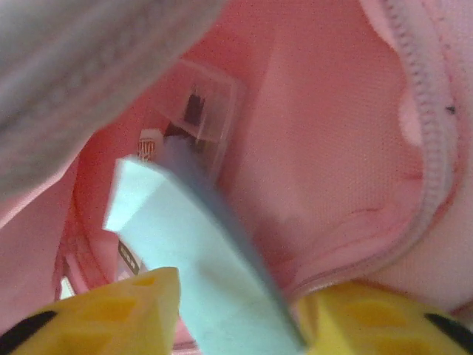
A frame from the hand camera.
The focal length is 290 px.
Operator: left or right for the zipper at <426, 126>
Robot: It's right for the zipper at <426, 126>.
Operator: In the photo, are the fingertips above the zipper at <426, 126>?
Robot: No.
